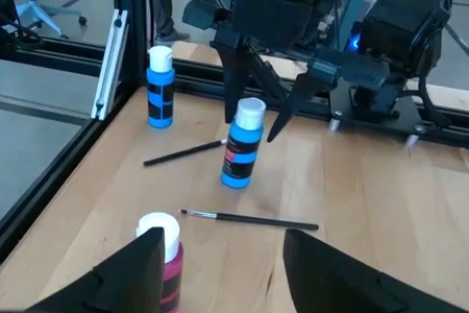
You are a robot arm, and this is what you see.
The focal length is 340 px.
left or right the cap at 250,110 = right
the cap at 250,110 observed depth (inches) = 12
